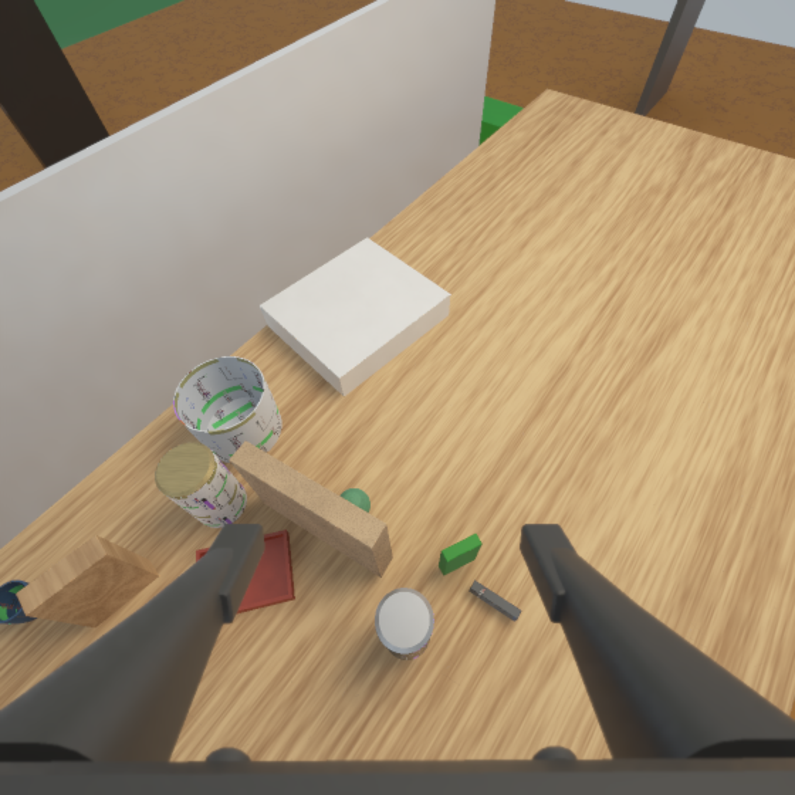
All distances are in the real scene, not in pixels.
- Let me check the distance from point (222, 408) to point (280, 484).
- approx. 0.268 m
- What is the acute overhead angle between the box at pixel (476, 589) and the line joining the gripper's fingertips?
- approx. 34 deg
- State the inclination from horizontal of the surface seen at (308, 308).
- approx. 0 deg
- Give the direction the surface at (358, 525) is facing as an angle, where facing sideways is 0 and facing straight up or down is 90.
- approx. 90 deg
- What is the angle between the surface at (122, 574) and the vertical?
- approx. 0 deg
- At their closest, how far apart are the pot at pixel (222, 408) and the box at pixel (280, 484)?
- approx. 0.053 m
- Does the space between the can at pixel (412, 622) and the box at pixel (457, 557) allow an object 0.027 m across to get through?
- yes
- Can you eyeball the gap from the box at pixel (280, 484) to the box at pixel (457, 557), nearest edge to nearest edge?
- approx. 0.056 m
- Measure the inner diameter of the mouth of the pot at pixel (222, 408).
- approx. 0.113 m
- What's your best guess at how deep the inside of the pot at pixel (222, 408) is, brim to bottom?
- approx. 0.095 m
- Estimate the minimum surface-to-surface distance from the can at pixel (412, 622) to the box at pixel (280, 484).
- approx. 0.040 m
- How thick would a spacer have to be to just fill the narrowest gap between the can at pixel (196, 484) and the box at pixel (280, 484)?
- approx. 0.024 m
